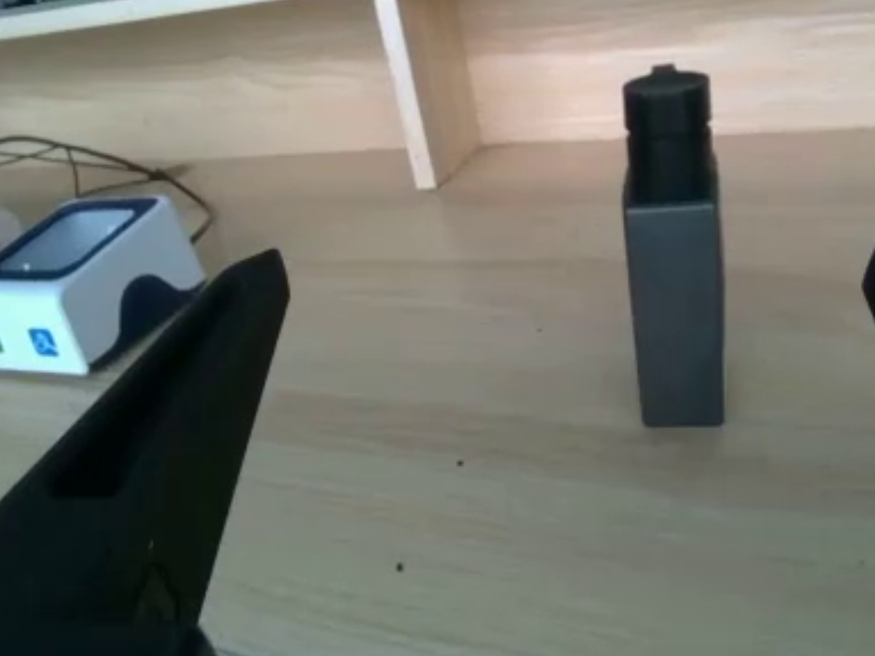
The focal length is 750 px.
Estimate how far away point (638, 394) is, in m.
0.333
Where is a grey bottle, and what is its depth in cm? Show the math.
Pixel: (675, 284)
Opposite edges: (627, 246), (720, 245)
Size in the image = sqrt((720 - 627)^2 + (246 - 245)^2) = 93 px
Physical size ≈ 3.2 cm
Depth = focal length * physical size / size in the image = 750 * 3.2 / 93 = 25.8 cm
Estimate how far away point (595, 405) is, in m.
0.330
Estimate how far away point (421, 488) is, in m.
0.305
